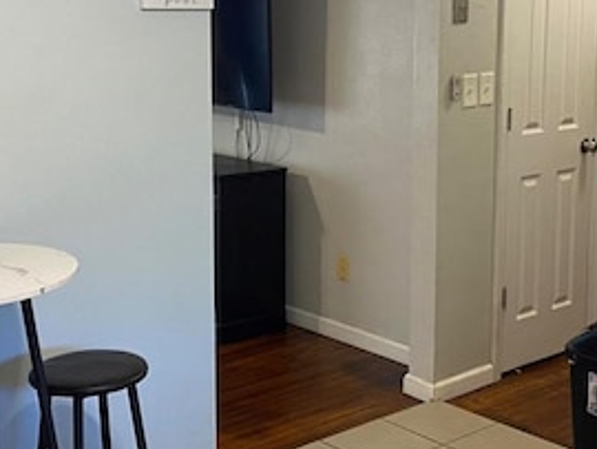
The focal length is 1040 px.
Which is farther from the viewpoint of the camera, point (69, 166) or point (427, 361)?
point (427, 361)

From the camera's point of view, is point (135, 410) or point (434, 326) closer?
point (135, 410)

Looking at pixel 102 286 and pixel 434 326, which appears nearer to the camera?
pixel 102 286

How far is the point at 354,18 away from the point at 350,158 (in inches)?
24.4

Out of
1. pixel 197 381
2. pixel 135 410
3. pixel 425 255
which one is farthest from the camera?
pixel 425 255

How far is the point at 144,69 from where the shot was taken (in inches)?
120

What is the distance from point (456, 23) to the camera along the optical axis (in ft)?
12.8

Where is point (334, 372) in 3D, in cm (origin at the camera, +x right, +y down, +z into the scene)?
(15, 62, 445)

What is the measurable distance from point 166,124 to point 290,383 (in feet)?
5.14

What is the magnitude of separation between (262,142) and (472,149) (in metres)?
1.37

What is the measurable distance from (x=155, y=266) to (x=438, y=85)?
1.36 meters

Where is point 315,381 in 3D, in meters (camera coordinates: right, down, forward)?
(0.07, 0.64, 4.35)

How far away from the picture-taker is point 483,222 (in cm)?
415

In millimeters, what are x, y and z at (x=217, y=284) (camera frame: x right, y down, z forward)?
(-362, 265, 4709)

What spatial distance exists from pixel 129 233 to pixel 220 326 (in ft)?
5.56

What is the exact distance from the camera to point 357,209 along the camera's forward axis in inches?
184

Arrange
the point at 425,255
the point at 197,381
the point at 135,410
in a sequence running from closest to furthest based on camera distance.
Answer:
1. the point at 135,410
2. the point at 197,381
3. the point at 425,255

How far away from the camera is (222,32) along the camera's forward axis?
4951mm

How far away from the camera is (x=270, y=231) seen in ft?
15.9

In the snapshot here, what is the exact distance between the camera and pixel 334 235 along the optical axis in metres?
4.81

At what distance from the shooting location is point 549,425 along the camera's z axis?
3.89m

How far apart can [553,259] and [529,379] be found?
52 centimetres

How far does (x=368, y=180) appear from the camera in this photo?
4.60 metres
